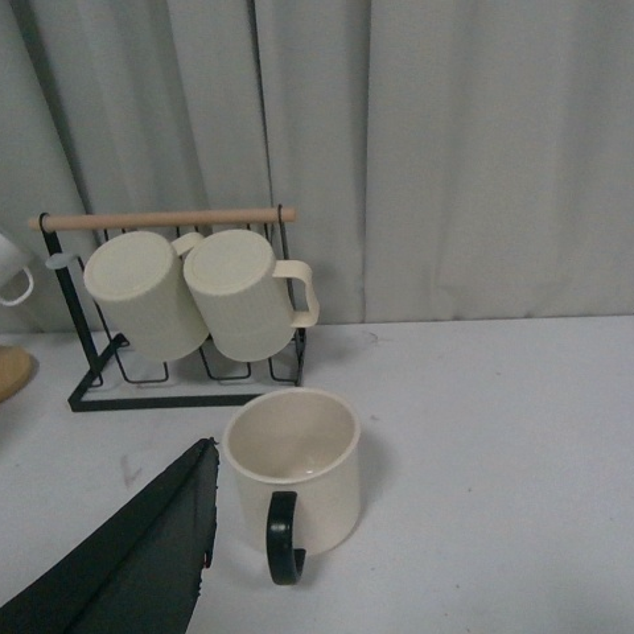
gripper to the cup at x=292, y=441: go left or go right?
Left.

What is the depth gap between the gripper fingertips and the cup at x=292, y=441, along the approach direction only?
24.4 centimeters.

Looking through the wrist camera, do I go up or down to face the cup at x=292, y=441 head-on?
Down.

